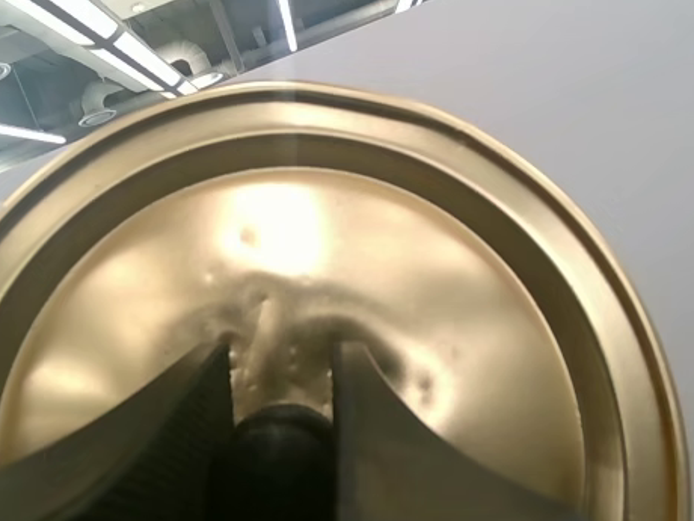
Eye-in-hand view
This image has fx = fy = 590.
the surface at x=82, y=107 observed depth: 286 cm
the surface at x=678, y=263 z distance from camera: 29 cm
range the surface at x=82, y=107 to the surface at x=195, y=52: 63 cm
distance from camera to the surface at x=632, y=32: 32 cm
